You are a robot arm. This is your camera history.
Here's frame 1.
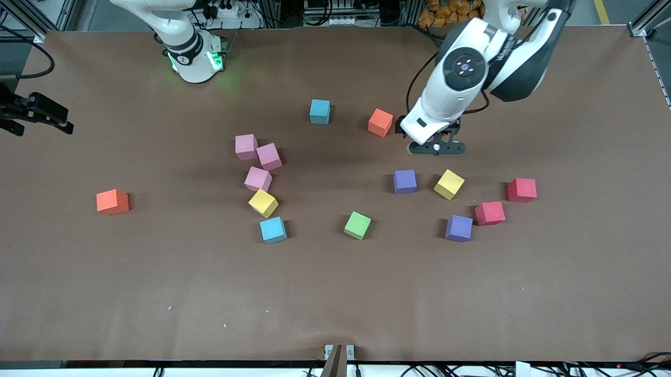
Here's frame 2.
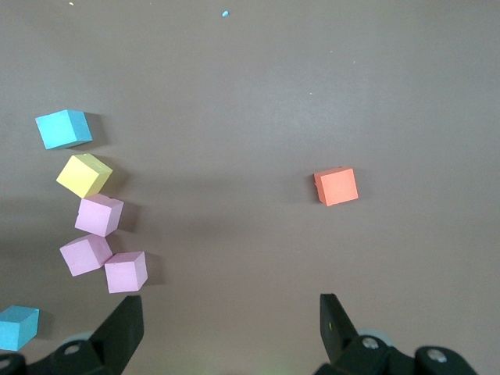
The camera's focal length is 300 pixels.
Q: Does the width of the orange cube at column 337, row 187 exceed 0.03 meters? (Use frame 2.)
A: yes
